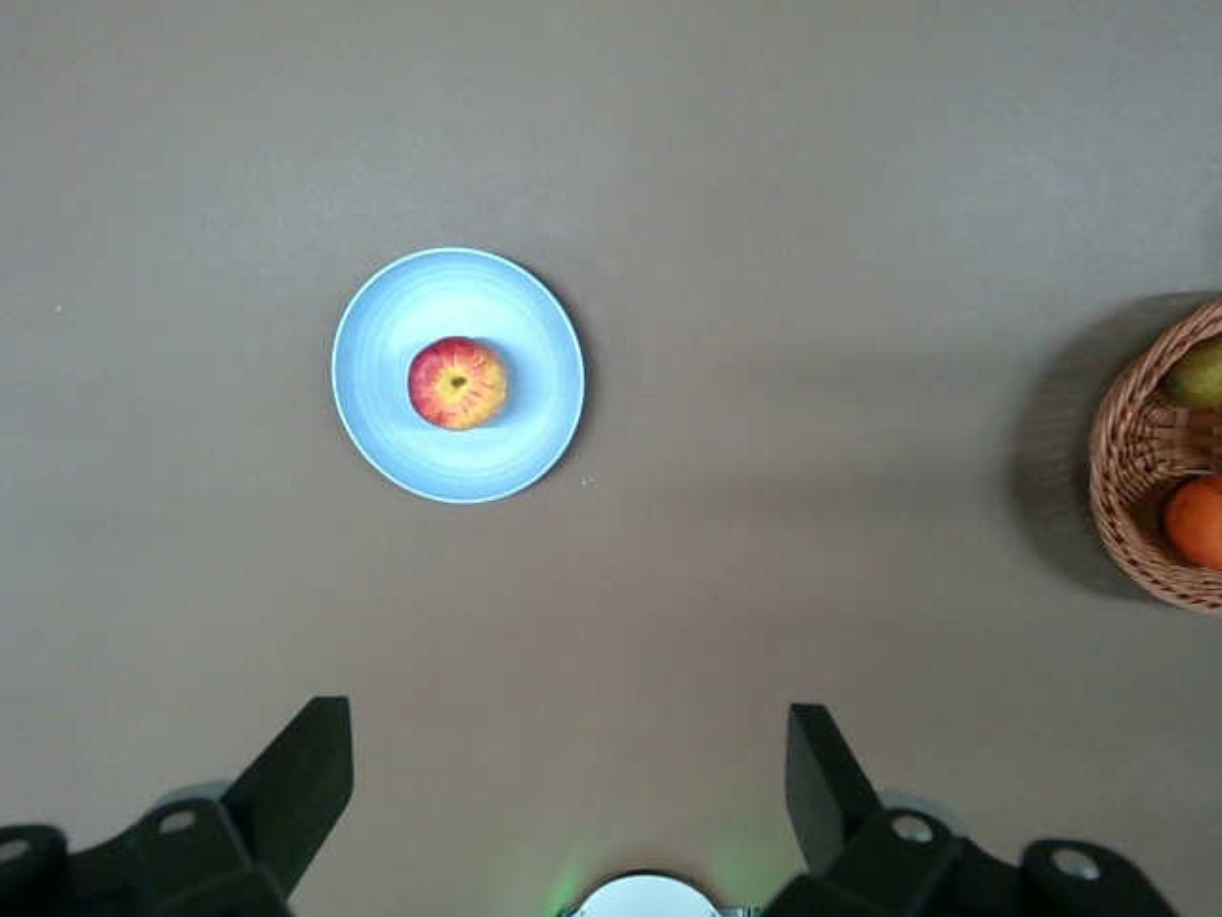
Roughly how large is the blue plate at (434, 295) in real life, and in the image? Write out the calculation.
Physical size: about 19.8 cm
Edges: (458, 249), (458, 503)
Apparent size = 503 - 249 = 254 px
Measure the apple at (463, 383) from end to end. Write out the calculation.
Physical size: about 7.1 cm
Edges: (407, 383), (506, 383)
Apparent size = 506 - 407 = 99 px
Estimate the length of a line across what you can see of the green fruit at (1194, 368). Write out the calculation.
Physical size: about 4.4 cm
Edges: (1194, 346), (1194, 407)
Apparent size = 407 - 346 = 61 px
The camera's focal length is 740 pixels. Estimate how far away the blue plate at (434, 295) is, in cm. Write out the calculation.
Distance = focal length * physical size / apparent size = 740 * 19.8 / 254 = 57.7 cm
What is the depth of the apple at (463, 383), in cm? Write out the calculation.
Distance = focal length * physical size / apparent size = 740 * 7.1 / 99 = 53.1 cm
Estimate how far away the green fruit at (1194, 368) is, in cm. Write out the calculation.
Distance = focal length * physical size / apparent size = 740 * 4.4 / 61 = 53.4 cm
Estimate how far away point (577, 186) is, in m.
0.559
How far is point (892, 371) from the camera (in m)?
0.580
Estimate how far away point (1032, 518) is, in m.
0.602
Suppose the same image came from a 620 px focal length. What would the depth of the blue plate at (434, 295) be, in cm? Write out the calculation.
Distance = focal length * physical size / apparent size = 620 * 19.8 / 254 = 48.3 cm
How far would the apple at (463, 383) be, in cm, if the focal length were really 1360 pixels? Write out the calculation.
Distance = focal length * physical size / apparent size = 1360 * 7.1 / 99 = 97.5 cm
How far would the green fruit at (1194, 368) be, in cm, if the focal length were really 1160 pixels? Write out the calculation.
Distance = focal length * physical size / apparent size = 1160 * 4.4 / 61 = 83.7 cm
